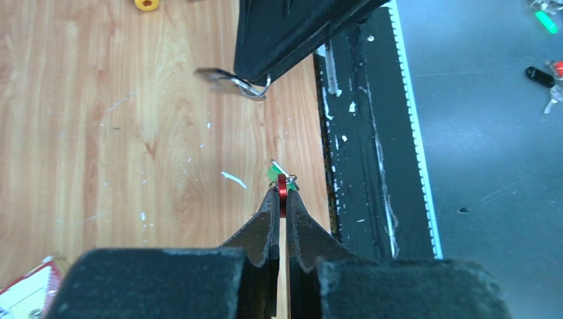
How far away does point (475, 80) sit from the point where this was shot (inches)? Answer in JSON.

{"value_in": 16.4}

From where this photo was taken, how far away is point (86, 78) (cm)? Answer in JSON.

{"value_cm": 33.2}

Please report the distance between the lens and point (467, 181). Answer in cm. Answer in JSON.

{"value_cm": 38.3}

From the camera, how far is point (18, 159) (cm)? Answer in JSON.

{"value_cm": 30.5}

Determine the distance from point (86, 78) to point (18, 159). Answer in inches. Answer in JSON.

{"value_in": 4.4}

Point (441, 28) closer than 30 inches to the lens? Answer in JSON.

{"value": true}

